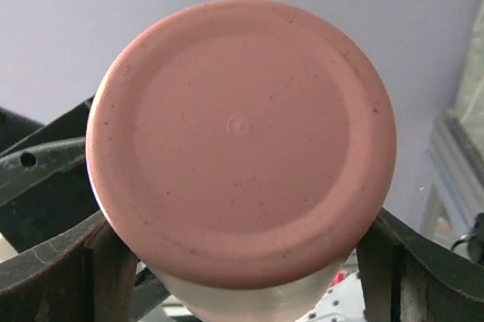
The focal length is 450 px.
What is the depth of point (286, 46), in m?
0.105
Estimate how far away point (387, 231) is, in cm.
11.0
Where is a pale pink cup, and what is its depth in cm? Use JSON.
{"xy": [242, 147], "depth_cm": 9.6}
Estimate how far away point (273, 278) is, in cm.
8.9
